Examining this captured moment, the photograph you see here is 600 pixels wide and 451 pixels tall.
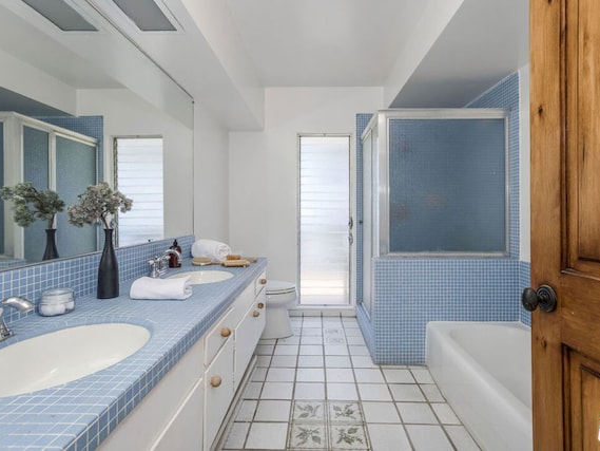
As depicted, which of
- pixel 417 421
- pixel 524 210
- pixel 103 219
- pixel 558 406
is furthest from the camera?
pixel 524 210

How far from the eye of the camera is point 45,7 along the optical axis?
3.95 feet

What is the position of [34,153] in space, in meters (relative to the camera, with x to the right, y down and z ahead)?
(-0.95, -0.26, 1.17)

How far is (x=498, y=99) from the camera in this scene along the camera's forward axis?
2.43 metres

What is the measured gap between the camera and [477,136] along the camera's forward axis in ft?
7.63

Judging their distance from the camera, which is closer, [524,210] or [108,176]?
[108,176]

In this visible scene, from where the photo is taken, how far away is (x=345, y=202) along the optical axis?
3517 mm

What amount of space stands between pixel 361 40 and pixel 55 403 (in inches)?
111

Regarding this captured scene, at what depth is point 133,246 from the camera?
1777 mm

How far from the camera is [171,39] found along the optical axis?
171 cm

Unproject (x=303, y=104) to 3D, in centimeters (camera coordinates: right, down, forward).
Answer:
(4, -133, 344)

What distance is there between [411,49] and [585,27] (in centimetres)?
189

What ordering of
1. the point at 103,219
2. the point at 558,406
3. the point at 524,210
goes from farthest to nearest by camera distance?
the point at 524,210 → the point at 103,219 → the point at 558,406

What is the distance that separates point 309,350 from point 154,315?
181 centimetres

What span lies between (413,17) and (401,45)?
39 cm

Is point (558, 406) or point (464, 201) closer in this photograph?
point (558, 406)

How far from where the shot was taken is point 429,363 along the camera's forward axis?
2237 mm

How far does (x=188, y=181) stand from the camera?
8.16 ft

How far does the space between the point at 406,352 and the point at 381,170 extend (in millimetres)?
1391

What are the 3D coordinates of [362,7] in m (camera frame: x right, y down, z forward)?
(0.43, -1.48, 2.13)

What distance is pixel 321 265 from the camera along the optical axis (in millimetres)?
3571

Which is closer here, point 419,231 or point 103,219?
point 103,219

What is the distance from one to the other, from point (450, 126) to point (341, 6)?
1.15 m
